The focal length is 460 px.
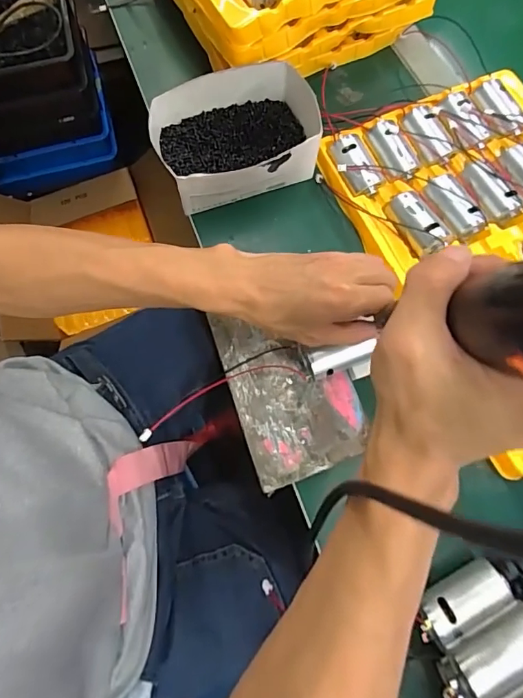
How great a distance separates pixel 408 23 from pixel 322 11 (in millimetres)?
138

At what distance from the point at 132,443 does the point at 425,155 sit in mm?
412

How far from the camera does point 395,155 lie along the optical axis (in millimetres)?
424

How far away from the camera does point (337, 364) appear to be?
39.2cm

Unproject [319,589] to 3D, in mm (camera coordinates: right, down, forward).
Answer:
(24, 99, 257)

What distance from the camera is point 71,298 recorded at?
338mm

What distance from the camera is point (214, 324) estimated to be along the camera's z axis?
1.358 feet

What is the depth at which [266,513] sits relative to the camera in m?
0.57

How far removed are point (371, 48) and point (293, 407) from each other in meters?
0.41

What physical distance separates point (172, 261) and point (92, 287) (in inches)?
2.44

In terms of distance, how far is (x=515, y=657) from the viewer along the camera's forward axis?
35.2 cm

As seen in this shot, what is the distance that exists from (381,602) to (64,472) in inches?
10.00

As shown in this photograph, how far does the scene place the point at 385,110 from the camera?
437 millimetres

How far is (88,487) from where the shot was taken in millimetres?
409

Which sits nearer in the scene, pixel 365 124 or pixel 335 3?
pixel 335 3

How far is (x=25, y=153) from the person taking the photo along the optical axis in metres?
0.88

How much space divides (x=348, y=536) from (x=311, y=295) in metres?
0.14

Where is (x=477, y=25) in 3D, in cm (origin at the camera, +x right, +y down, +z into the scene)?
(36.5, -54.9, 67.3)

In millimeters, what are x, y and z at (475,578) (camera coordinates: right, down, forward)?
(143, 140, 392)
